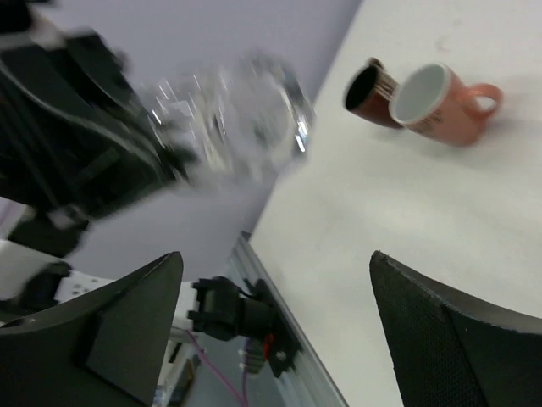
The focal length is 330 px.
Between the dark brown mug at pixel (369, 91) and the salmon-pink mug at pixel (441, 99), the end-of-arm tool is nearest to the salmon-pink mug.
